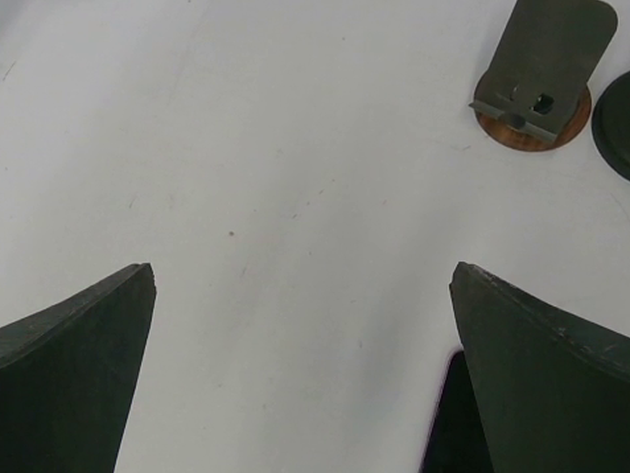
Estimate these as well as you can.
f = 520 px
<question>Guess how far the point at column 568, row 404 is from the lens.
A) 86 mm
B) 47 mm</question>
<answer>A) 86 mm</answer>
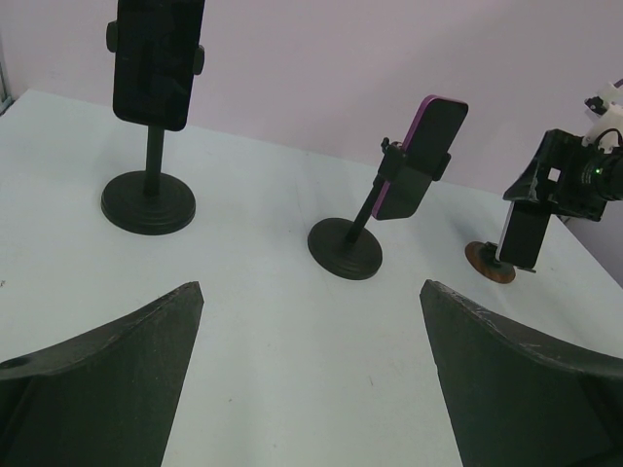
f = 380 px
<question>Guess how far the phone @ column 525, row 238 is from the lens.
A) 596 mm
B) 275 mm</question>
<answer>A) 596 mm</answer>
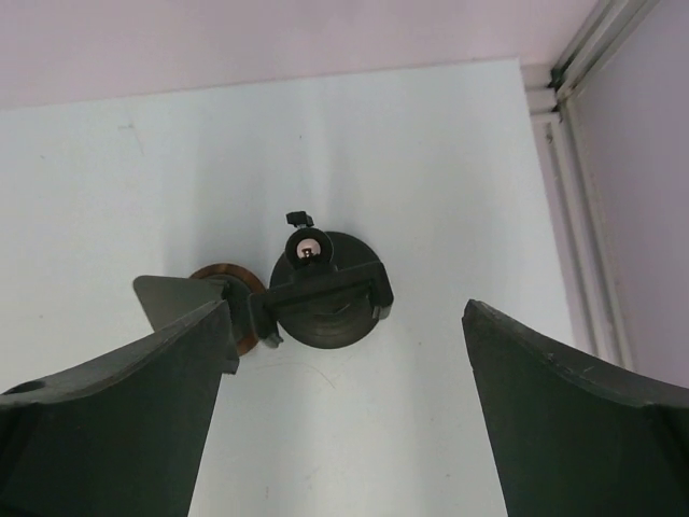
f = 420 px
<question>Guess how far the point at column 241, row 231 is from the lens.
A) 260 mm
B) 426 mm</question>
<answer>B) 426 mm</answer>
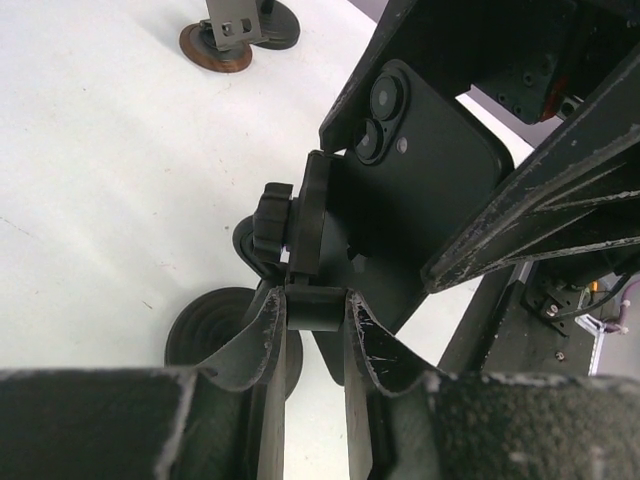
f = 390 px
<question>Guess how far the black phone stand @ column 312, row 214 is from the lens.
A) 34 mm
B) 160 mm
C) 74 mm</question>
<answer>B) 160 mm</answer>
